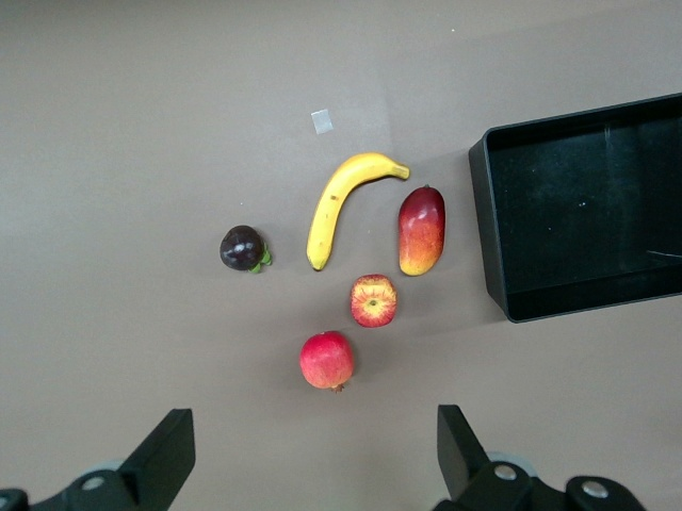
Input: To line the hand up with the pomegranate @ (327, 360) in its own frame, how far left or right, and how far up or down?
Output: 1 cm left, 11 cm down
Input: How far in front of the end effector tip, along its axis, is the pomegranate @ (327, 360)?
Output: 39 cm
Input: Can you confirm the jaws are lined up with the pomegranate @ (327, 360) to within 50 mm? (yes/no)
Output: No
